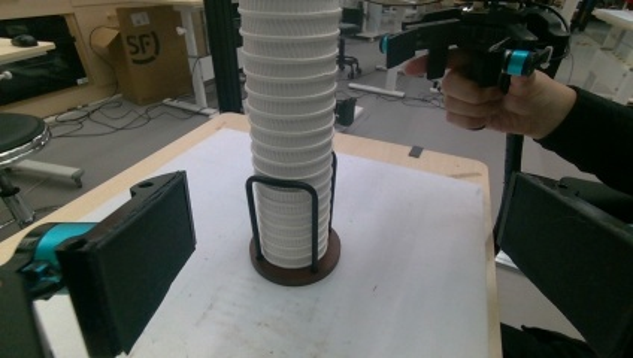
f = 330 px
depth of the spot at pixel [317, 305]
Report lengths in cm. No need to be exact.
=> 33cm.
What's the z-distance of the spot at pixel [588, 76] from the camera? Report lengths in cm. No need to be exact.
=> 268cm.
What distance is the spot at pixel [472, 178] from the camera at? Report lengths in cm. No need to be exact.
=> 56cm.
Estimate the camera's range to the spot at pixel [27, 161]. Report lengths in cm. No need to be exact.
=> 161cm.
